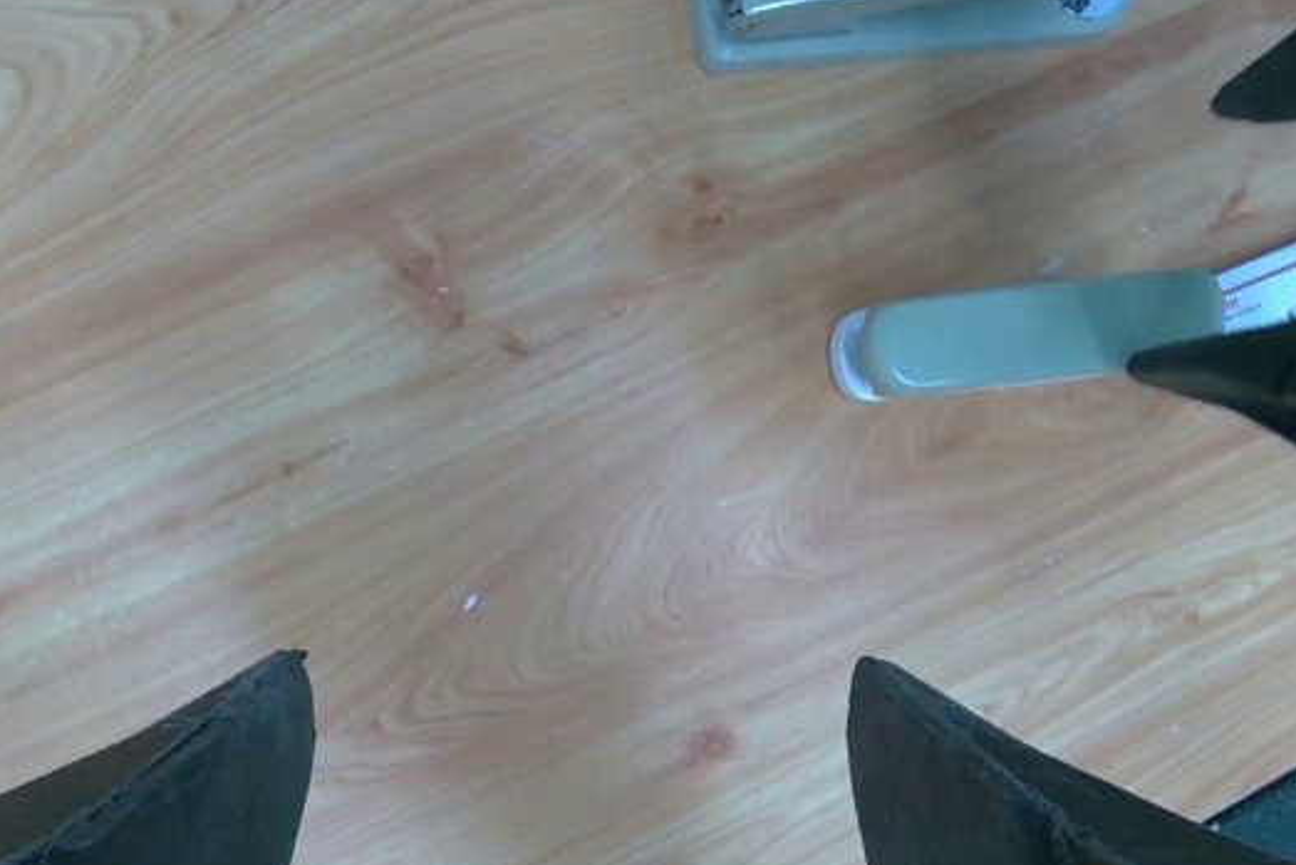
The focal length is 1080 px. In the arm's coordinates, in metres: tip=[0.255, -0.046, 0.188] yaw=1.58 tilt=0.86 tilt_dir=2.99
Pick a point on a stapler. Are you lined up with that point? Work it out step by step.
Stapler: pixel (789, 6)
Spot straight below the gripper: (469, 583)
Gap right in the image ≈ 0.085 m
Gap up in the image ≈ 0.165 m
Image right, in the arm's axes = (cos(yaw), sin(yaw)) = (cos(1.58), sin(1.58)) = (-0.009, 1.000)
Image up, in the arm's axes = (-sin(yaw), cos(yaw)) = (-1.000, -0.009)
Move = gap right · image right + gap up · image up = 0.085 · (-0.009, 1.000) + 0.165 · (-1.000, -0.009) = (-0.166, 0.084) m
Target = tip + move = (0.255, -0.046) + (-0.166, 0.084) = (0.089, 0.038) m
Length of the move = √((-0.166)² + 0.084²) = 0.186 m
Lined up (within 0.02 m)? 0.186 ≥ 0.02, so no
